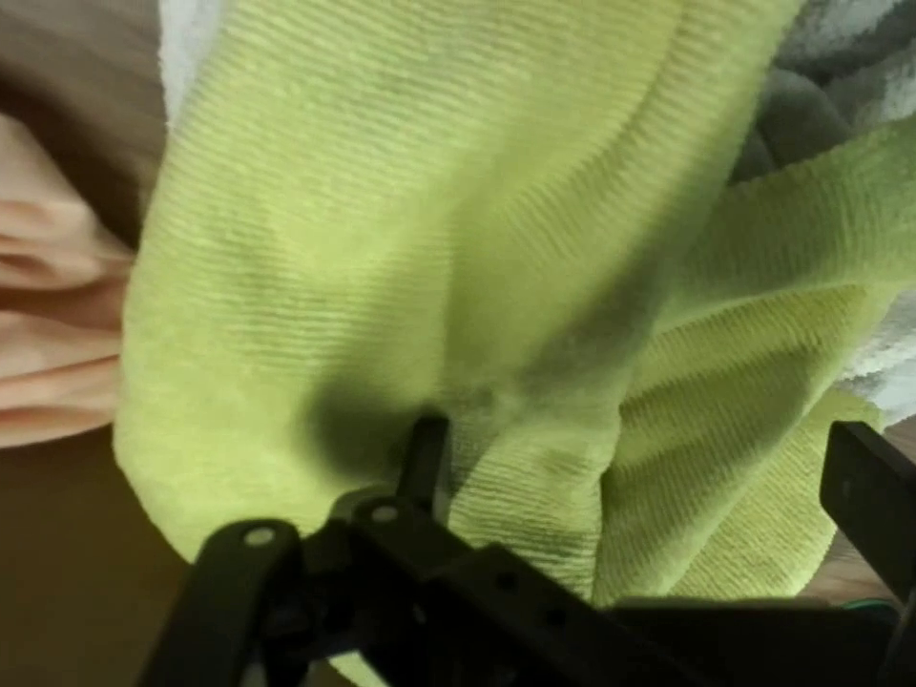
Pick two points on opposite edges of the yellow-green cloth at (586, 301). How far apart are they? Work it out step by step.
Physical size ≈ 15.8 cm
Edge pixels: (128, 301), (889, 301)
Apparent size = 889 - 128 = 761 px
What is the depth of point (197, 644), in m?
0.086
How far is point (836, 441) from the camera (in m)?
0.155
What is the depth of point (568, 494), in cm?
15.4
